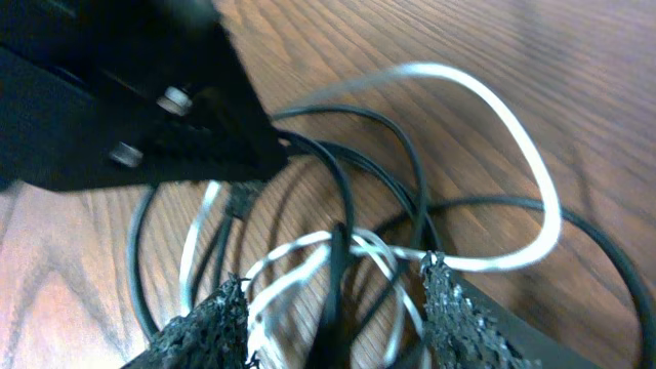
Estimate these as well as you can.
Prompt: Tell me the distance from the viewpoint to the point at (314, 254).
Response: About 17.3 cm from the camera.

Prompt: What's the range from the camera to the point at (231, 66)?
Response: Estimated at 8.5 cm.

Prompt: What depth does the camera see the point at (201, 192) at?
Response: Roughly 21.6 cm.

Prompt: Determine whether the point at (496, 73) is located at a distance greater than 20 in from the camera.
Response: No.

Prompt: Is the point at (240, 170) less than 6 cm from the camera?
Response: No.

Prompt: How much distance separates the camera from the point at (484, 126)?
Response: I'd say 18.6 cm.

